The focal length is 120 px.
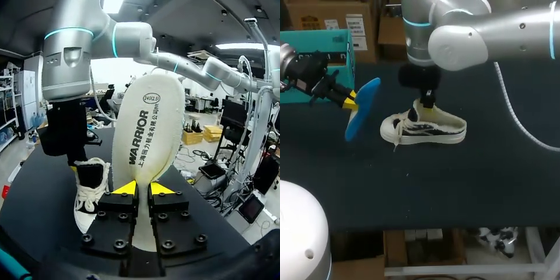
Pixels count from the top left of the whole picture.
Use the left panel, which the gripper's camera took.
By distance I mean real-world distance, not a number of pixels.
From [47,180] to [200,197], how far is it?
519 millimetres

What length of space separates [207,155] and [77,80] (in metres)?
2.15

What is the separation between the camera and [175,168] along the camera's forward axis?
1.474 ft

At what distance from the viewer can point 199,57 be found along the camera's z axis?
378.3 cm

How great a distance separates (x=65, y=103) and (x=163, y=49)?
530.8 centimetres

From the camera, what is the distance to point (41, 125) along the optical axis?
47.71 inches

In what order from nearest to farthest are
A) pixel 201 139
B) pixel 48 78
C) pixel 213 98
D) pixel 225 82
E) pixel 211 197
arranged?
pixel 48 78
pixel 225 82
pixel 211 197
pixel 201 139
pixel 213 98

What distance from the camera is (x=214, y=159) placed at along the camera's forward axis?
1616 mm

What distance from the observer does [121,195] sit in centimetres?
8.1

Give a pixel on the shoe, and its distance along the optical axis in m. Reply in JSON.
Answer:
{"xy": [91, 189], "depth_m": 0.249}

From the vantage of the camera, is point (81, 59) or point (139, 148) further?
point (81, 59)

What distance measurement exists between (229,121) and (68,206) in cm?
176.0

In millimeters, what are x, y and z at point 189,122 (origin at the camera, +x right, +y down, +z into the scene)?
(1178, -424, 2772)

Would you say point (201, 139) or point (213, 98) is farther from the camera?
point (213, 98)

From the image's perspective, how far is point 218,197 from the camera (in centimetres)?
93.3

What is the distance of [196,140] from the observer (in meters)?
2.34

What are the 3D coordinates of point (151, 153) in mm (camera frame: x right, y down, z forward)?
(11, 12, 108)

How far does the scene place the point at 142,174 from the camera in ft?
0.35
